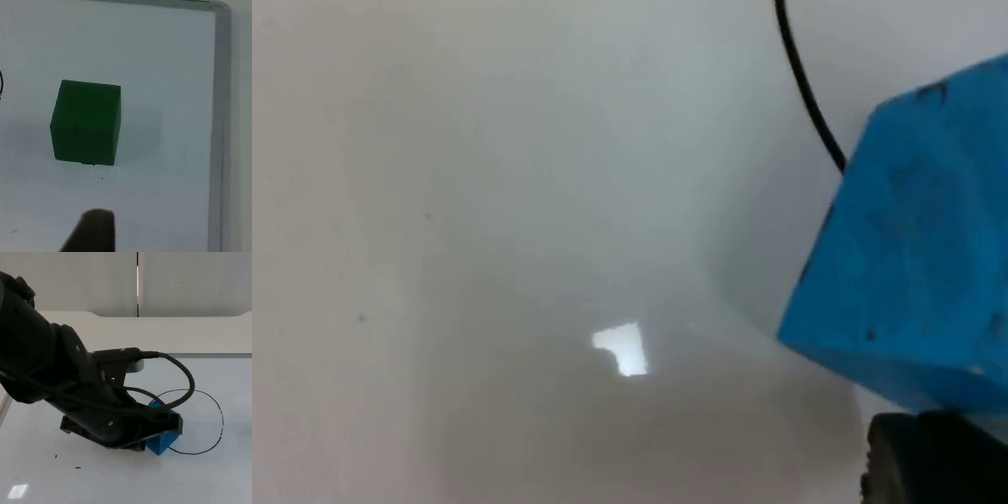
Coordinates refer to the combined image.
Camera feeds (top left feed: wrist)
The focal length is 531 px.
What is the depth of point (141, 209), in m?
0.42
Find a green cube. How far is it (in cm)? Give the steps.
Position in the image: (86, 122)
Edges: (81, 162), (89, 82)
Span in pixels = √((89 - 81)² + (162 - 82)²) = 80 px
Physical span ≈ 6.7 cm
Distance from the camera = focal length × physical span / span in pixels = 531 × 6.7 / 80 = 44.5 cm
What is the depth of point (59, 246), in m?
0.40
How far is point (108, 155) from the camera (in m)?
0.43
